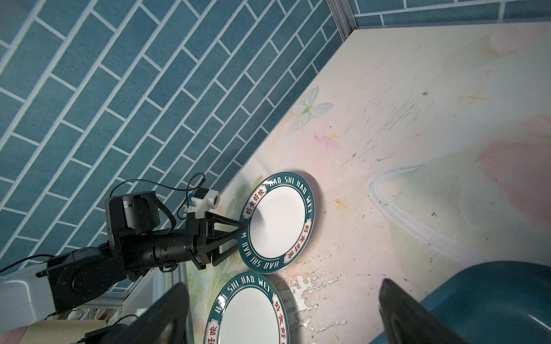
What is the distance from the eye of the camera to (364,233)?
0.892ft

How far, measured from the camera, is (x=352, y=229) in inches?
11.16

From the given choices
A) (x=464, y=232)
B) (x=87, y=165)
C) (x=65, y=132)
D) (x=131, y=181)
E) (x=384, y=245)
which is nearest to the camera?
(x=464, y=232)

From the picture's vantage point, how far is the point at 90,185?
1.457 feet

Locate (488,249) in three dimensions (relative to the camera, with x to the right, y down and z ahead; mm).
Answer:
(209, 65, 194)

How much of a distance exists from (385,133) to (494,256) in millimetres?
194

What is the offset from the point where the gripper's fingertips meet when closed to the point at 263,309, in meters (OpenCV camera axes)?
(-0.026, 0.143, 0.215)

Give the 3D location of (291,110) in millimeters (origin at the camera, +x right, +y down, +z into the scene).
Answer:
(30, -170, 509)

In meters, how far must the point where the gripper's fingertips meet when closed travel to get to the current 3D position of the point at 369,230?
0.215

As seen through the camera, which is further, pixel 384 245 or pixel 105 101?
pixel 105 101

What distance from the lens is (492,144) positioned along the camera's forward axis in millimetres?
228

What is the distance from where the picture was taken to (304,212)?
339 mm

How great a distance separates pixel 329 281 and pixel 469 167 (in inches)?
8.63

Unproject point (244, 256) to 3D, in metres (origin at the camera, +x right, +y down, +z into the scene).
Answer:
(-0.069, 0.137, 0.371)

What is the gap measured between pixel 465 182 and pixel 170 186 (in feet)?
1.971

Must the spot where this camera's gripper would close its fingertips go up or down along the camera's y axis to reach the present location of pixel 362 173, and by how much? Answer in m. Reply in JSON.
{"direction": "up", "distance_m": 0.060}

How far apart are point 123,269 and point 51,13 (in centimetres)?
39.5

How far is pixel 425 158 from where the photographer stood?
26.6 cm

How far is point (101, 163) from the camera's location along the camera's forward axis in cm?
43.3

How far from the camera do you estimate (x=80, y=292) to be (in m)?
0.244

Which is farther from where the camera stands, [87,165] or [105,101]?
[87,165]

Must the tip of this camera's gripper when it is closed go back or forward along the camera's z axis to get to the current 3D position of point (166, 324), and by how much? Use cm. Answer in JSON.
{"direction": "back", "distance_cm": 1.9}

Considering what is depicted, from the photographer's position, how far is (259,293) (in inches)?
12.64

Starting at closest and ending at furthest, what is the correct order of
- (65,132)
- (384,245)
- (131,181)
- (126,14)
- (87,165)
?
(384,245)
(126,14)
(65,132)
(87,165)
(131,181)

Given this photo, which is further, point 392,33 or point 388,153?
point 392,33

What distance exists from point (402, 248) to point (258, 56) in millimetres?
480

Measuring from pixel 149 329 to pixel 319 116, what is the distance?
43.1cm
